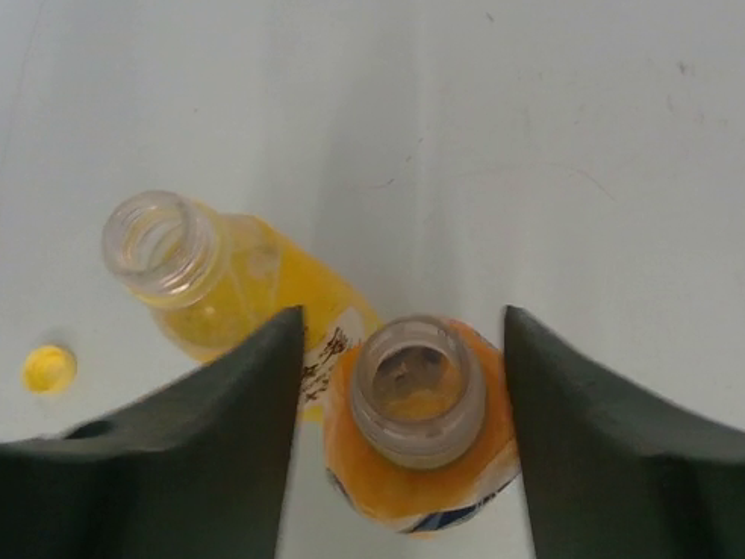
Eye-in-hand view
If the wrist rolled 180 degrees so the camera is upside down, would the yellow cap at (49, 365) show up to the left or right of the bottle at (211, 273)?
right
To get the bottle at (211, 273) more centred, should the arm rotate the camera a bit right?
no
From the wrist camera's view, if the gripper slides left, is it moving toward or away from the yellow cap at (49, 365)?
toward
